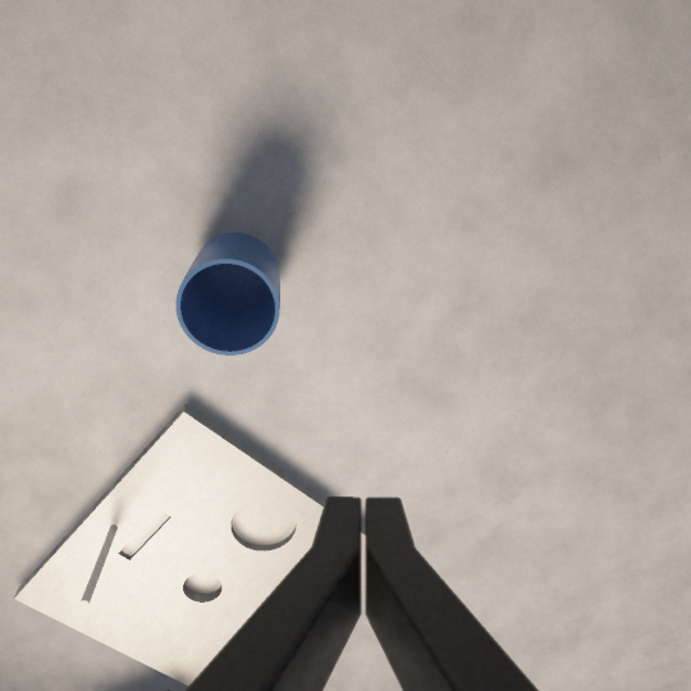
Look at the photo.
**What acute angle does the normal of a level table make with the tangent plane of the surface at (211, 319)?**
1°

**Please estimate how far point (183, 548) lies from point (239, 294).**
19.4 cm

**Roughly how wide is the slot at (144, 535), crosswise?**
1.0 cm

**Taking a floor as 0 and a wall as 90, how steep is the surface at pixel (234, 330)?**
89°

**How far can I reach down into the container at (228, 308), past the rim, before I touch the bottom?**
6.0 cm

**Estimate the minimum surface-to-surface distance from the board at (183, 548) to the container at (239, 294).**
7.0 cm

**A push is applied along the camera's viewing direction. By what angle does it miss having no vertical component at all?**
66°

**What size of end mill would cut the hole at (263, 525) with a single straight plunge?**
4.7 cm

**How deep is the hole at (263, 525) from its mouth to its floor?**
0.6 cm

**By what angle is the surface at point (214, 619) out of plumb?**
90°

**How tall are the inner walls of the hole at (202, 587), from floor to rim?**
0.8 cm

